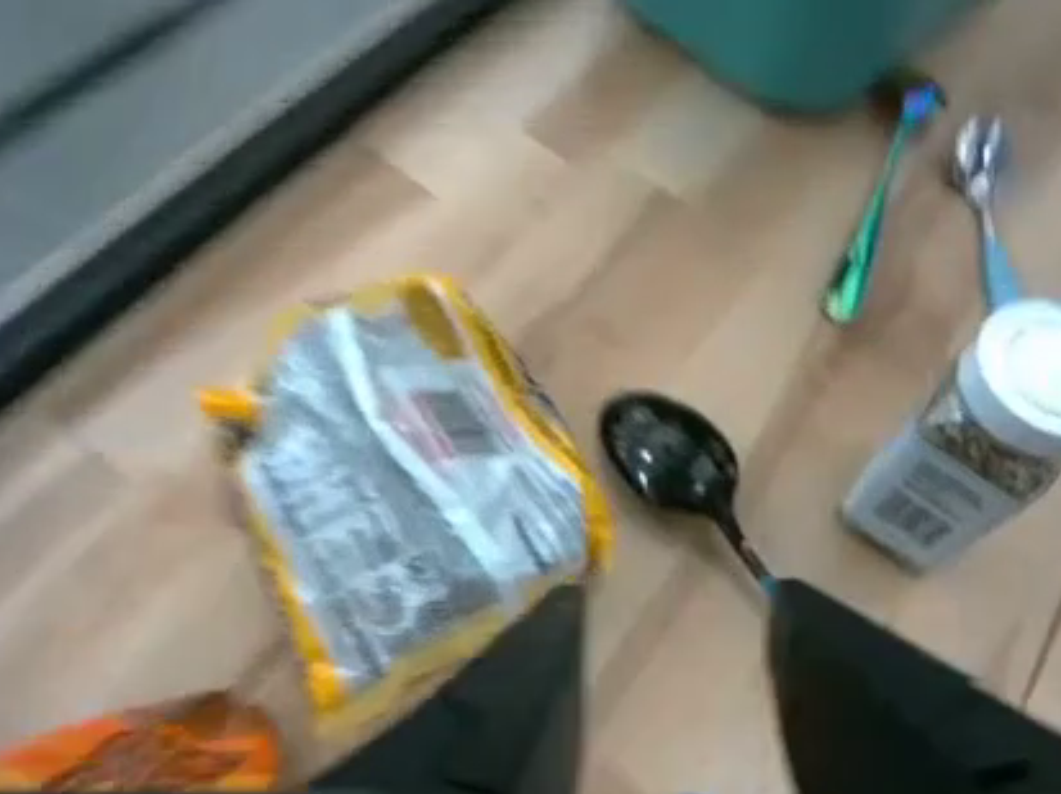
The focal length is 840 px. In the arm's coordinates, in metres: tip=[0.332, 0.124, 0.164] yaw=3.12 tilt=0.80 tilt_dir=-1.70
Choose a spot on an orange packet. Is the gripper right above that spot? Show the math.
Orange packet: at (122, 749)
Where the gripper would land: (580, 765)
Offset right in the image ≈ -0.121 m
Offset up in the image ≈ -0.003 m
Image right, in the arm's axes = (cos(yaw), sin(yaw)) = (cos(3.12), sin(3.12)) = (-1.000, 0.022)
Image up, in the arm's axes = (-sin(yaw), cos(yaw)) = (-0.022, -1.000)
Move = offset right × image right + offset up × image up = -0.121 × (-1.000, 0.022) + (-0.003) × (-0.022, -1.000) = (0.121, 0.000) m
Goal = tip + move = (0.332, 0.124) + (0.121, 0.000) = (0.453, 0.124) m
Distance to move = √(0.121² + 0.000²) = 0.121 m
Lined up (within 0.02 m)? 0.121 ≥ 0.02, so no
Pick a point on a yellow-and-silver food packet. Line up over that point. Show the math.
Yellow-and-silver food packet: at (420, 476)
Where the gripper would land: (580, 765)
Offset right in the image ≈ -0.055 m
Offset up in the image ≈ 0.084 m
Image right, in the arm's axes = (cos(yaw), sin(yaw)) = (cos(3.12), sin(3.12)) = (-1.000, 0.022)
Image up, in the arm's axes = (-sin(yaw), cos(yaw)) = (-0.022, -1.000)
Move = offset right × image right + offset up × image up = -0.055 × (-1.000, 0.022) + 0.084 × (-0.022, -1.000) = (0.053, -0.085) m
Goal = tip + move = (0.332, 0.124) + (0.053, -0.085) = (0.385, 0.039) m
Distance to move = √(0.053² + (-0.085)²) = 0.100 m
Already lined up (within 0.02 m)? 0.100 ≥ 0.02, so no
